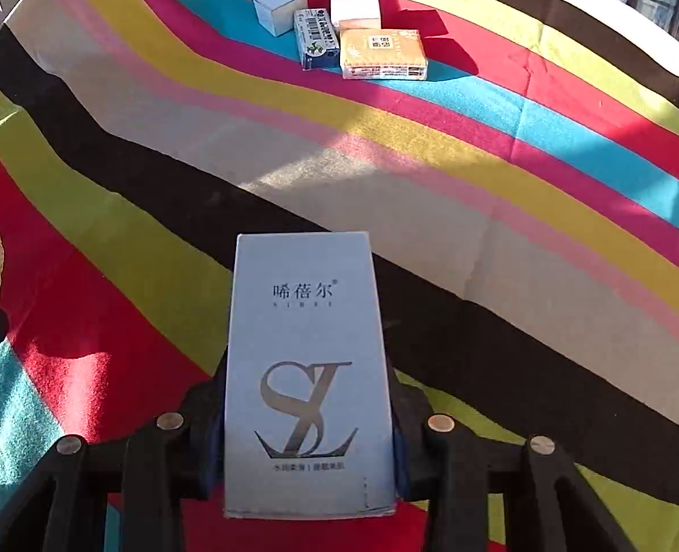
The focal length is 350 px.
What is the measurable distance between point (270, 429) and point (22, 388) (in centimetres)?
13.6

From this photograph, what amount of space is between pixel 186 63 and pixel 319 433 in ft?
1.087

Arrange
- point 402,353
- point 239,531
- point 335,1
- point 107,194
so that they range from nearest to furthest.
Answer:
point 239,531 < point 402,353 < point 107,194 < point 335,1

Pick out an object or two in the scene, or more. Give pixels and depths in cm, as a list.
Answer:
- tall grey-white box [306,377]: 8.7 cm
- flat white box [355,11]: 24.7 cm
- orange packet [383,53]: 24.5 cm
- small white cube box [279,8]: 25.7 cm
- blue-and-white carton [316,37]: 25.7 cm

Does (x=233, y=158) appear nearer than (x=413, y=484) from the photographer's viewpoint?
No

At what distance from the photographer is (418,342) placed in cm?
13.8

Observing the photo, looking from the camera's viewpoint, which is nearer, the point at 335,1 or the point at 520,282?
the point at 520,282

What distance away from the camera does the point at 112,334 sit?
0.425 ft

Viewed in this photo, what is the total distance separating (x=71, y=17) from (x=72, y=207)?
0.223 m

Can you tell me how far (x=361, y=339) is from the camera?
92 millimetres

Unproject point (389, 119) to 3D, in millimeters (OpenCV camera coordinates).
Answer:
(37, -110, 229)

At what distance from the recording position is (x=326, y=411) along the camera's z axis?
0.082 m

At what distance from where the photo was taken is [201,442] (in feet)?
0.230

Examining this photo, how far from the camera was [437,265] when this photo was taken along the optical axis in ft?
0.520

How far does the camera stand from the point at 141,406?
0.115 m

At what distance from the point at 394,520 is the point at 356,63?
0.974ft

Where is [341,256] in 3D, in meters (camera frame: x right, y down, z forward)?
(0.001, -0.006, 0.100)

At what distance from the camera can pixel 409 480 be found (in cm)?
6.6
